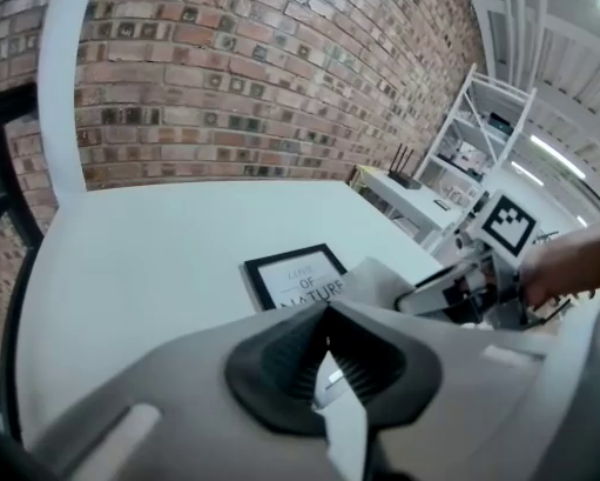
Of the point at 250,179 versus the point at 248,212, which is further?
the point at 250,179

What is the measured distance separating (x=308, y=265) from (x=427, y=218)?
2.431ft

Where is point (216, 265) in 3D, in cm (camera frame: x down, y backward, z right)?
(3.9, -25.6, -12.4)

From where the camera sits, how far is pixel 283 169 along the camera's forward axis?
2.461 ft

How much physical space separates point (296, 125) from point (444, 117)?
1.473 m

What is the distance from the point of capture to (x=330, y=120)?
0.664m

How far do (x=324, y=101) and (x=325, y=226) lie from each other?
1.849 feet

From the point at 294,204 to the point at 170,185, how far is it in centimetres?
28.9

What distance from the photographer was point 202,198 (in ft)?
1.122

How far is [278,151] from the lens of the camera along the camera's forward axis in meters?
0.670

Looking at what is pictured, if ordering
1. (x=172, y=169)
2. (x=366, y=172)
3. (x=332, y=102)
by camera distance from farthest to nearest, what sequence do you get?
(x=366, y=172)
(x=332, y=102)
(x=172, y=169)

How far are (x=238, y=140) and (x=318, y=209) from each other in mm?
407

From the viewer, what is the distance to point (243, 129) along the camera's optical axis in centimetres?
54.1

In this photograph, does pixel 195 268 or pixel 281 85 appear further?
pixel 281 85

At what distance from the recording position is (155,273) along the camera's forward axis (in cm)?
21.0

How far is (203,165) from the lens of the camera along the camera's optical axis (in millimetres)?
564

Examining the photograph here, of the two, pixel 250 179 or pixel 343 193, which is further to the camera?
pixel 250 179

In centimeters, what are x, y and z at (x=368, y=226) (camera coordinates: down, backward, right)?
(-3.6, -45.5, 18.4)

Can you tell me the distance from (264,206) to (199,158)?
14.83 inches

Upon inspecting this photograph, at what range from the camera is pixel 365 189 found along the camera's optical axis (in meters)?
1.000

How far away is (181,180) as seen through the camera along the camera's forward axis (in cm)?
56.0

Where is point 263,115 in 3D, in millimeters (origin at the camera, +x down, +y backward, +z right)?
(-438, -532, -139)

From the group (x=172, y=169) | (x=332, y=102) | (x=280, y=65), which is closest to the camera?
(x=280, y=65)
